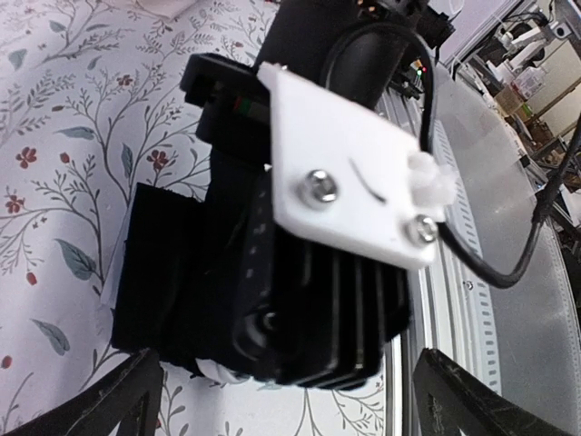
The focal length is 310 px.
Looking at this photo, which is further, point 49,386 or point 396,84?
point 396,84

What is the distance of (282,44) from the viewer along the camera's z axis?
106 millimetres

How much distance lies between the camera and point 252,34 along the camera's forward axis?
0.33 metres

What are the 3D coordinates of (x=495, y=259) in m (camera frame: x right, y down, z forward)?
(0.265, 0.059, 0.333)

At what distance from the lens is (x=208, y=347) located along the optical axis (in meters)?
0.12

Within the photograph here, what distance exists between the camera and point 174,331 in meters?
0.13

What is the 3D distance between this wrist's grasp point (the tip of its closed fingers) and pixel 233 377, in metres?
0.05

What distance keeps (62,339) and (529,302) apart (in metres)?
0.51

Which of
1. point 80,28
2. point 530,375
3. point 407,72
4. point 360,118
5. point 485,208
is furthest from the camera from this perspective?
point 407,72

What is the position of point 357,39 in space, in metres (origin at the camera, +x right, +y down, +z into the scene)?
(0.024, -0.060, 0.094)

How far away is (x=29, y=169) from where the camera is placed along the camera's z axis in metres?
0.15

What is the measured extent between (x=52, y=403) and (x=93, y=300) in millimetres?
63

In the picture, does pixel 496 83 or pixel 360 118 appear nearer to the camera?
pixel 360 118

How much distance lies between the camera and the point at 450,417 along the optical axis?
0.229ft

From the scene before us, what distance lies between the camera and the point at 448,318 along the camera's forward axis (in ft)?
0.82

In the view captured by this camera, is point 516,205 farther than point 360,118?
Yes

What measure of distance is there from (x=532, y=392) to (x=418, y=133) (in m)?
0.38

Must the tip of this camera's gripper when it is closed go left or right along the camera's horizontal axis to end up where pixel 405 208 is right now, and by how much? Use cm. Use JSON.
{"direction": "right", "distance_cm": 2.5}

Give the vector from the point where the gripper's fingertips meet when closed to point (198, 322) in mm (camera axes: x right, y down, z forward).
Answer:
(-41, -2, 36)

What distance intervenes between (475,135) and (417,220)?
57.9cm

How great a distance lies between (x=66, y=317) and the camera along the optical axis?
0.13m

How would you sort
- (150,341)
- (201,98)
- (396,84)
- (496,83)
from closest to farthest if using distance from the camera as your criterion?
(201,98) < (150,341) < (396,84) < (496,83)

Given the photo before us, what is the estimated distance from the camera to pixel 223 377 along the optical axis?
0.418 feet

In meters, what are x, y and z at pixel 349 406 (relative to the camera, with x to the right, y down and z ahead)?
(0.041, 0.127, 0.174)

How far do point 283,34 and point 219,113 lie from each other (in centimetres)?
4.2

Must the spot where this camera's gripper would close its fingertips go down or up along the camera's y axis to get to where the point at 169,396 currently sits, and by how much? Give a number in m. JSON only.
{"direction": "down", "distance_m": 0.045}

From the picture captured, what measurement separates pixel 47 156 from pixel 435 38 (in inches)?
19.84
